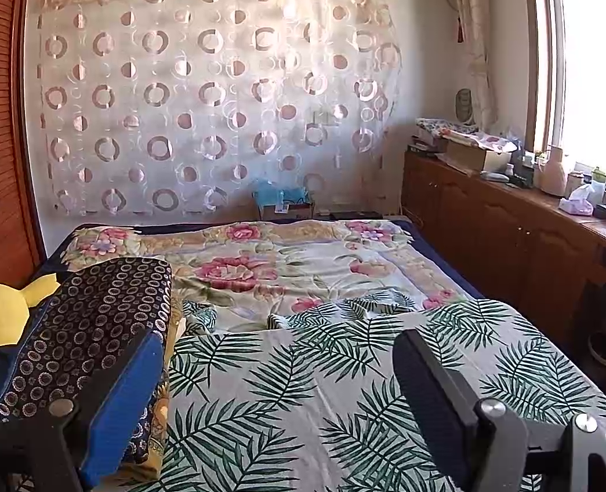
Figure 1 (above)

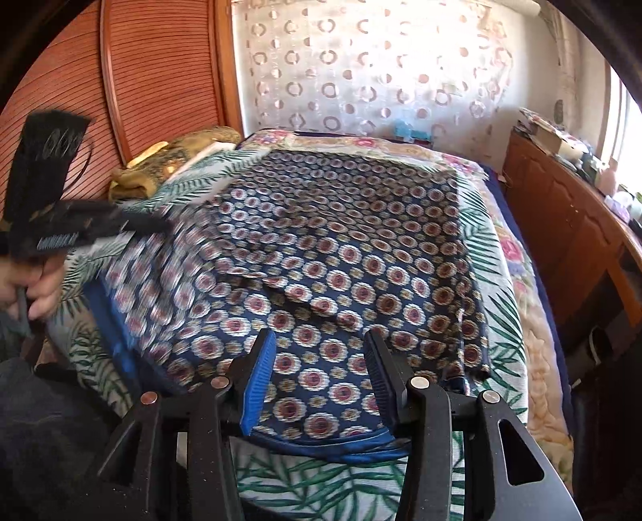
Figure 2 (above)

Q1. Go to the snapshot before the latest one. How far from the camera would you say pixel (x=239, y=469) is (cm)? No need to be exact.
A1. Around 27 centimetres.

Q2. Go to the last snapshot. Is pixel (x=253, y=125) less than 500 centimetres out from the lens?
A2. Yes.

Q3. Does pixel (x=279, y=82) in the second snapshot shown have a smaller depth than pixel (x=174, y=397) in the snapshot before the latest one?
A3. No.

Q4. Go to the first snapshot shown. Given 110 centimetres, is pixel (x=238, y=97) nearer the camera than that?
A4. No.

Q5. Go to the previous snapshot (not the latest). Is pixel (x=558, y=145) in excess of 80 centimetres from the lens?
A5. Yes.

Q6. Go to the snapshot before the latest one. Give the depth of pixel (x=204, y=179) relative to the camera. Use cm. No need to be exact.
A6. Around 202 centimetres.

